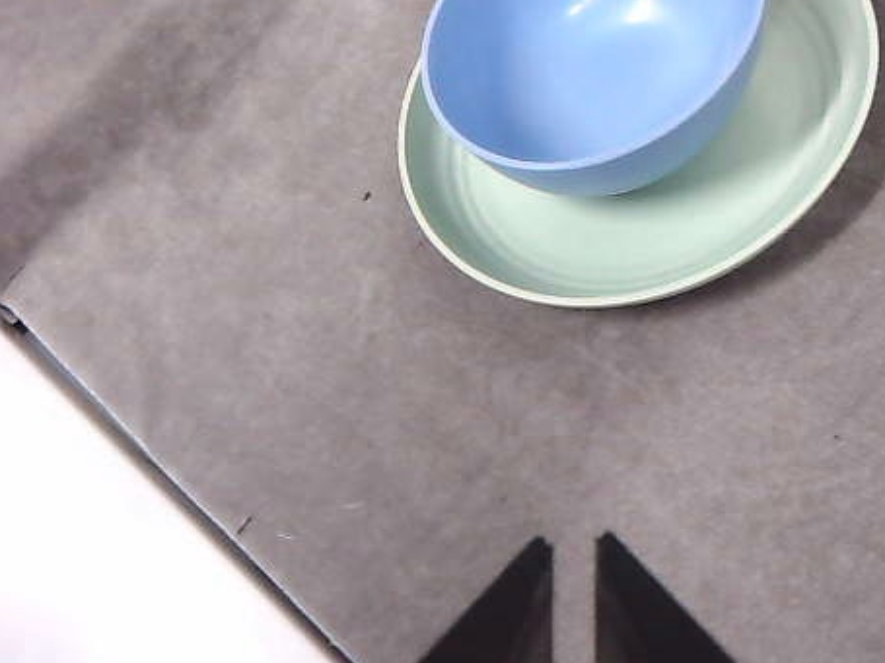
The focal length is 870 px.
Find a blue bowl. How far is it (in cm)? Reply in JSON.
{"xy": [590, 37], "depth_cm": 38.4}
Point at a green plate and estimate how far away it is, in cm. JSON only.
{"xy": [656, 242], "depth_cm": 34.7}
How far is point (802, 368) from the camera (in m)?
0.315
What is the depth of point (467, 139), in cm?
33.4
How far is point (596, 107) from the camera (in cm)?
37.5
